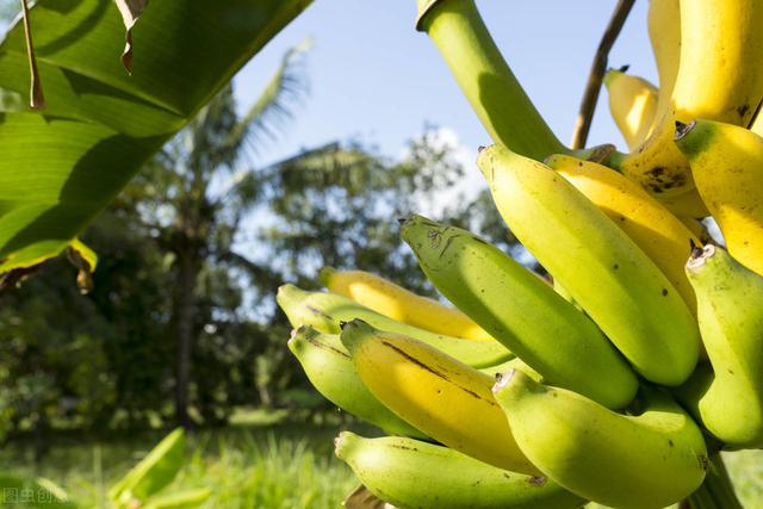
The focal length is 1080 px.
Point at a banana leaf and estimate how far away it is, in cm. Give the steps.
Location: (152, 470)
Endpoints: (115, 501), (184, 440)
Size in the image = √((184 - 115)² + (501 - 440)²) = 92 px
Physical size ≈ 40.4 cm
Distance = focal length · physical size / size in the image = 1080 · 40.4 / 92 = 474.3 cm
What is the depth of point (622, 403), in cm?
254.2
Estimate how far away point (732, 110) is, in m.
2.589
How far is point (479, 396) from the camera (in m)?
2.508
